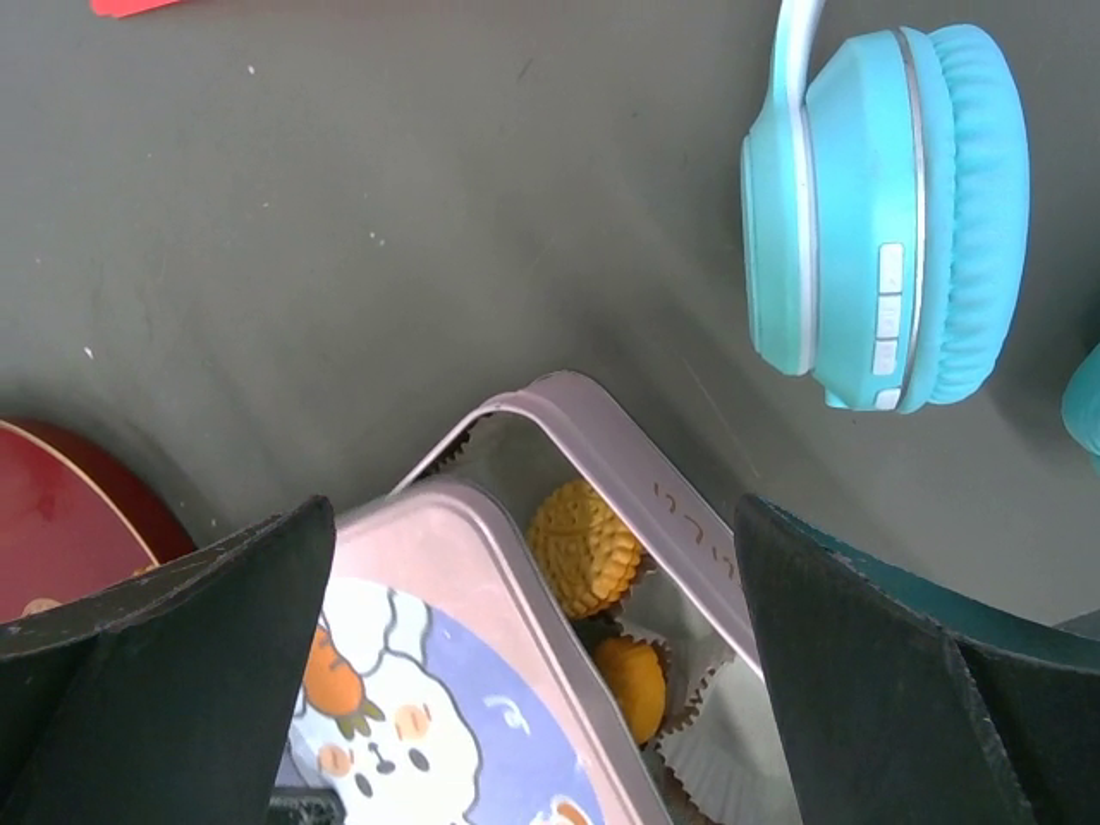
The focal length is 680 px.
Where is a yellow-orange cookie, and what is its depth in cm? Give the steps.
Pixel: (586, 550)
Edges: (552, 494), (616, 600)
Apparent span = √((616 − 552)² + (600 − 494)²) = 124 px
Actual span ≈ 4.4 cm
Distance from the camera = focal length × actual span / apparent span = 680 × 4.4 / 124 = 24.1 cm
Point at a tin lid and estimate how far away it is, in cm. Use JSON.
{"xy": [456, 705], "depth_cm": 21.9}
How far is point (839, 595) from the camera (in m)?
0.10
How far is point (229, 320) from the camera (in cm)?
29.9
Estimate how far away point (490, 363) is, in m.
0.26
